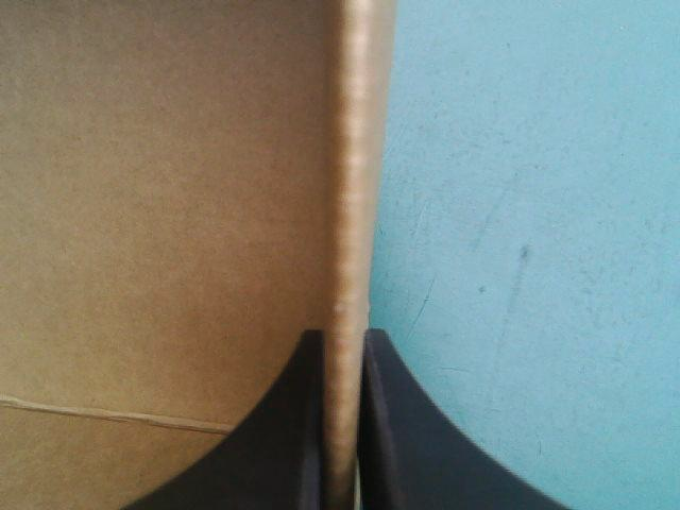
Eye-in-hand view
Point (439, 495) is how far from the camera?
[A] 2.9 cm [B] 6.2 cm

[B] 6.2 cm

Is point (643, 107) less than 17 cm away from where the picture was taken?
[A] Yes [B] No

[B] No

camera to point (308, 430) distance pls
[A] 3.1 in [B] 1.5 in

[A] 3.1 in

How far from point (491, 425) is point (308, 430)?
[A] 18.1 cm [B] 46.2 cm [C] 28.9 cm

[C] 28.9 cm

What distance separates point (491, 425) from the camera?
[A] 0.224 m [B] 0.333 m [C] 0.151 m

[B] 0.333 m

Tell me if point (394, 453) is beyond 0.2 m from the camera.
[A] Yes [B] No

[B] No

